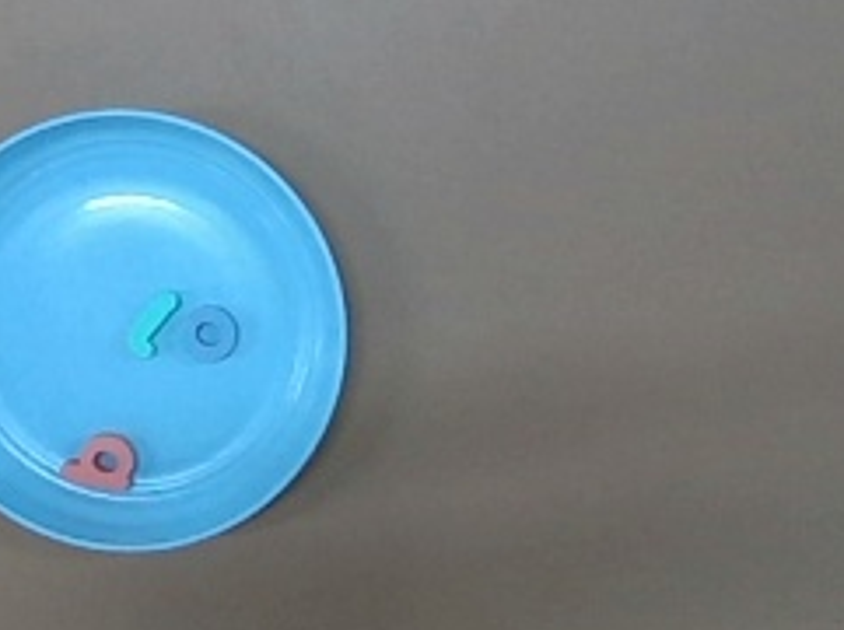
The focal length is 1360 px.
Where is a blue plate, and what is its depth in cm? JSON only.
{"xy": [120, 299], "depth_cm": 61.4}
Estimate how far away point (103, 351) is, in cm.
61.6
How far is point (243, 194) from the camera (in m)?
0.60
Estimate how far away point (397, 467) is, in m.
0.62
